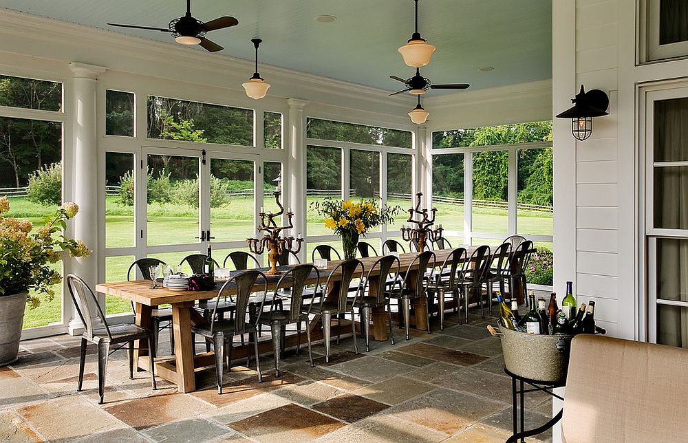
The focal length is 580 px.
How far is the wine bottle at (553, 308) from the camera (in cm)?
273.0
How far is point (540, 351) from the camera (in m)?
2.604
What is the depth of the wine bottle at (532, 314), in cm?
271.7
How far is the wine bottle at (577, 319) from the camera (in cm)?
268.8
